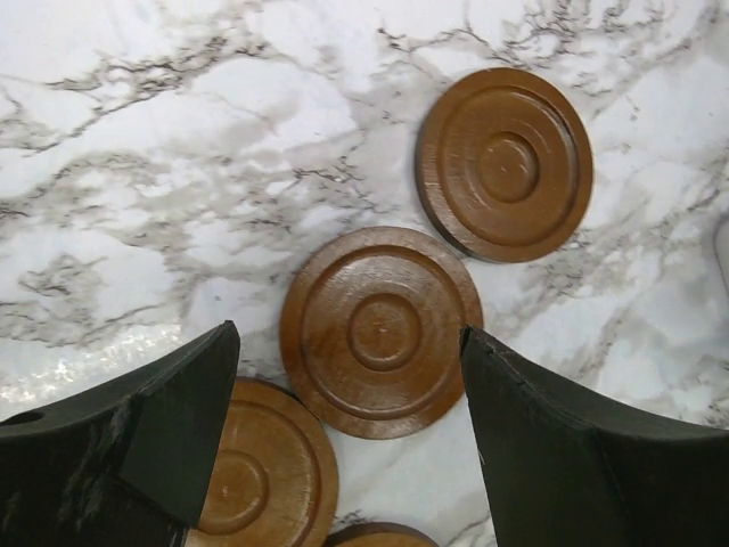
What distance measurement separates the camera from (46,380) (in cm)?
20.0

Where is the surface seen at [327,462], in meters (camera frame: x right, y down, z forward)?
(-0.020, 0.092, 0.222)

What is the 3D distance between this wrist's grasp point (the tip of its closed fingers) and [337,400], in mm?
86

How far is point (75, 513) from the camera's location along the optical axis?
68 millimetres

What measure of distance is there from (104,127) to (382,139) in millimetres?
136

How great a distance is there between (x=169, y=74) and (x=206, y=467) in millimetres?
185

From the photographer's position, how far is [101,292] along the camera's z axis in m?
0.206

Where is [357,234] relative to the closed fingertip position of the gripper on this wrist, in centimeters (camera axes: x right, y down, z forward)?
(0.1, -4.2, 8.3)

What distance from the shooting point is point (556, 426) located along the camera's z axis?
0.076 m

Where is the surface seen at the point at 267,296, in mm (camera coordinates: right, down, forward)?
(-51, 9, 225)

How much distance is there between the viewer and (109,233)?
0.207 metres

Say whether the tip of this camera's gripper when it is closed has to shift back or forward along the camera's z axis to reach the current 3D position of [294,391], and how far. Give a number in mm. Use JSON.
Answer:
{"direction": "forward", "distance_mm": 70}

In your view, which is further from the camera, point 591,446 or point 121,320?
point 121,320

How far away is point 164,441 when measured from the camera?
0.095m

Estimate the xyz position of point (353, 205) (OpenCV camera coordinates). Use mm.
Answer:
(-7, -39, 237)

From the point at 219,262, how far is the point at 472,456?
175 millimetres

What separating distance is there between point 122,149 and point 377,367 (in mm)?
162

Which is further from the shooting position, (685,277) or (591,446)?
(685,277)

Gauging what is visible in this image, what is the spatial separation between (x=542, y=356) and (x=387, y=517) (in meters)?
0.128

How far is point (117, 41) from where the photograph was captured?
20.9cm

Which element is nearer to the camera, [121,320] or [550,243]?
[121,320]

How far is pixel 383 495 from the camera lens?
23.9 cm

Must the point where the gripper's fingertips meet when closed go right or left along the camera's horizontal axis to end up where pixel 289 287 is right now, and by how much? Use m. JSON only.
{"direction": "left", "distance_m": 0.032}

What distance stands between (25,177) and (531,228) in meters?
0.254

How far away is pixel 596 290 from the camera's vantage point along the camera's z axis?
0.275 metres

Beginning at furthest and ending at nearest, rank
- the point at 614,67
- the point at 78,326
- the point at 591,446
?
the point at 614,67 > the point at 78,326 > the point at 591,446

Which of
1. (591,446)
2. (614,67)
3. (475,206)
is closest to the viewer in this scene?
(591,446)
